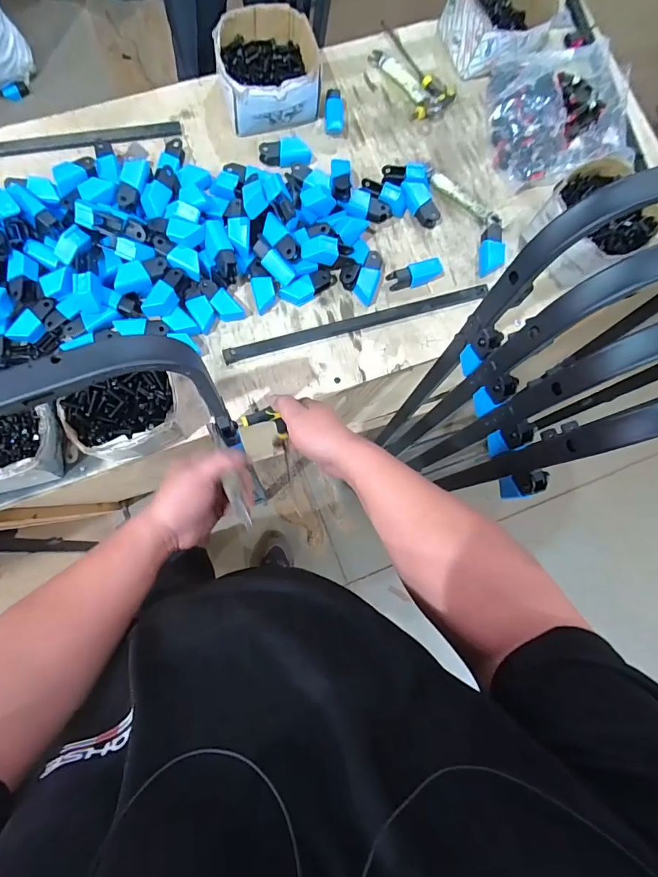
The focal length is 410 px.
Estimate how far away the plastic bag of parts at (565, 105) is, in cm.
73.4
